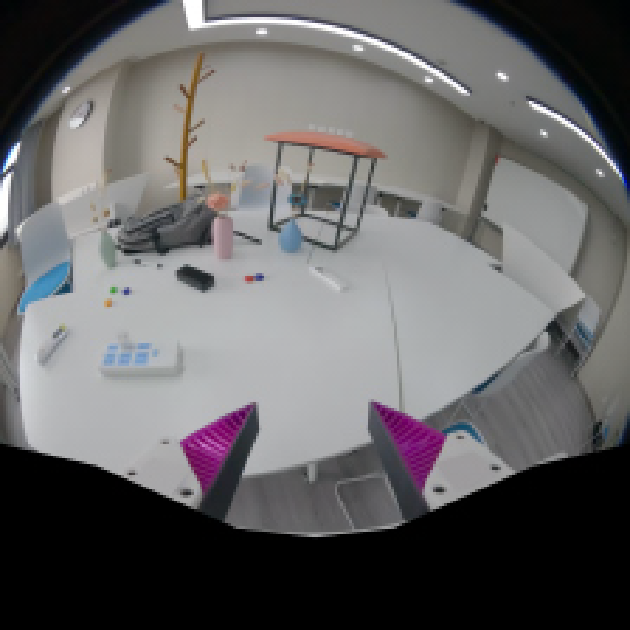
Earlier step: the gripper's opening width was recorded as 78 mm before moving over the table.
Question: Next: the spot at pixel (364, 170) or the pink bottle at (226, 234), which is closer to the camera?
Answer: the pink bottle at (226, 234)

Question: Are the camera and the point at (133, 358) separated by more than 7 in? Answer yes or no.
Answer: yes

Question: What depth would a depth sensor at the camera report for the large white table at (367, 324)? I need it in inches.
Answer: 26.6 in

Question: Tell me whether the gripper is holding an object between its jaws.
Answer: No, there is nothing between the gripper's jaws.

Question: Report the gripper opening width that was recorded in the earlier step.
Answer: The recorded gripper opening width was 78 mm.

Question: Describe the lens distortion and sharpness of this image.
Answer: Strong fisheye distortion, slightly blurry.

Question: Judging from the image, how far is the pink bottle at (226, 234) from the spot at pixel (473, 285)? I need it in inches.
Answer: 45.5 in

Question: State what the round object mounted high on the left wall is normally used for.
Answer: It is a clock, normally used for telling the time.

